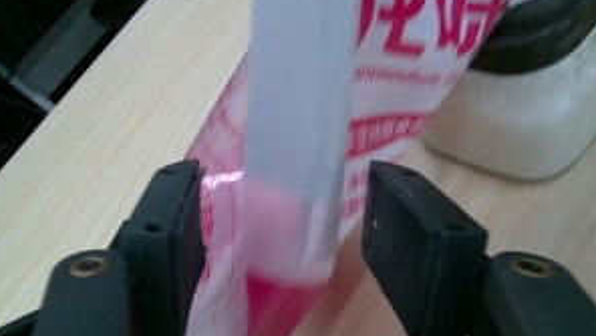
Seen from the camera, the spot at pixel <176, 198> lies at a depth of 8.5cm.
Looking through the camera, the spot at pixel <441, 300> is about 7.9cm away.
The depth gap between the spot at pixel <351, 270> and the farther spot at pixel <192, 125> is 12.3cm.
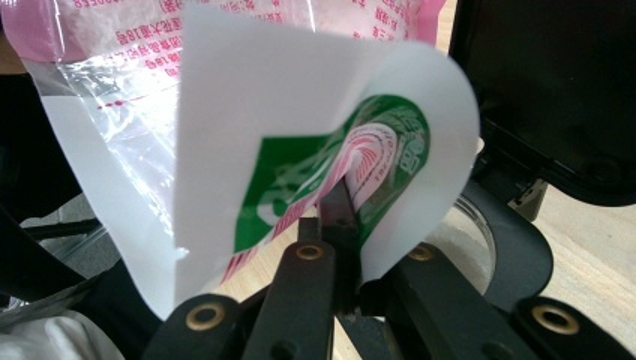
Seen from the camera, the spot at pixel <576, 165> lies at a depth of 9.9cm.
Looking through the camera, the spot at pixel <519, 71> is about 10.2cm away.
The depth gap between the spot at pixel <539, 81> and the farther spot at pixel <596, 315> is 5.7cm.
